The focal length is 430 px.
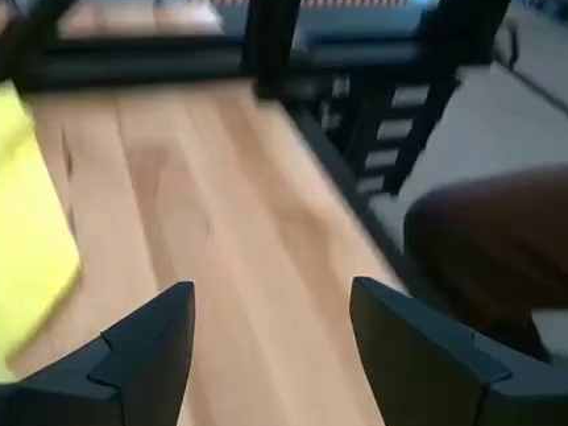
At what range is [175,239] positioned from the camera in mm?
260

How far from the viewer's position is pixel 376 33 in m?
0.476

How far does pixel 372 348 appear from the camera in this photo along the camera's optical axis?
9.5 cm

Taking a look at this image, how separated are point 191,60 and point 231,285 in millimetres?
242

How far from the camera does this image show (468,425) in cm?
6.4

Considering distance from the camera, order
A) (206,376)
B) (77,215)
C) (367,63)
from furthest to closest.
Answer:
(367,63), (77,215), (206,376)

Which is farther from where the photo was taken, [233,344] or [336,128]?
[336,128]

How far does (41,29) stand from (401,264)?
1.047ft

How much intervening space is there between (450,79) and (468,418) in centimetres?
49.0

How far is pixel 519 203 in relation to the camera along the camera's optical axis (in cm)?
64.5

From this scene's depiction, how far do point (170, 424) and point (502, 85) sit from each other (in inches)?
102.40

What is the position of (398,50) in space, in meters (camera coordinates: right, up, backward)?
(0.120, 0.171, -0.469)

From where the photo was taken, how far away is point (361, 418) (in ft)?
0.679

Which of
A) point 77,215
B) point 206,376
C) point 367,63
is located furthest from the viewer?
point 367,63

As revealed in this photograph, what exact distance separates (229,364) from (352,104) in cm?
33.8

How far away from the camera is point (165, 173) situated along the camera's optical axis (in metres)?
0.299

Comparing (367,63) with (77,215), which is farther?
(367,63)

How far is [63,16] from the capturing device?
31.7 centimetres

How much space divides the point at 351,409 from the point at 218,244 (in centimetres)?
11.9

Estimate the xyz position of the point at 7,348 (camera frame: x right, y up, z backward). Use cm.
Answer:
(-13.1, -6.4, -18.7)

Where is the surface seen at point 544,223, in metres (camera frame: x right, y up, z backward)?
(0.352, -0.015, -0.615)

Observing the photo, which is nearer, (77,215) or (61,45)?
(77,215)

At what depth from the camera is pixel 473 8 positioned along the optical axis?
470 millimetres
